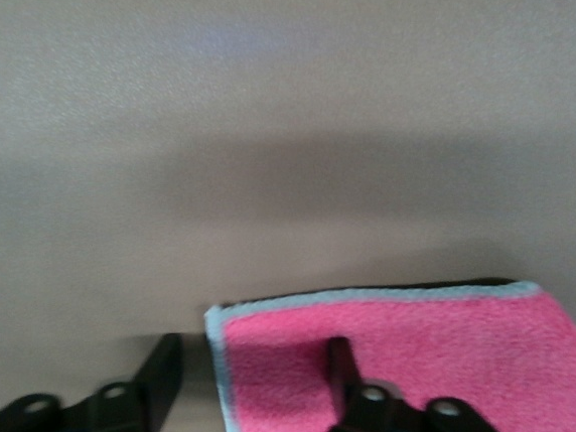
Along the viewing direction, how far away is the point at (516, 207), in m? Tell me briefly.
That's 0.140 m.
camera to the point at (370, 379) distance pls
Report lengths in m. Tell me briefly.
I'd estimate 0.150 m.
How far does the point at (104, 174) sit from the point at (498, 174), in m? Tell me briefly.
Close to 0.138 m.
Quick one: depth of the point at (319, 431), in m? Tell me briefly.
0.154 m.
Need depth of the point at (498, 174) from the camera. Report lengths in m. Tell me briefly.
About 0.138 m from the camera.
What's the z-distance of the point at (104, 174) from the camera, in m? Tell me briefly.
Looks like 0.134 m.
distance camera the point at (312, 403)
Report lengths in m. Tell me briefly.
That's 0.151 m.
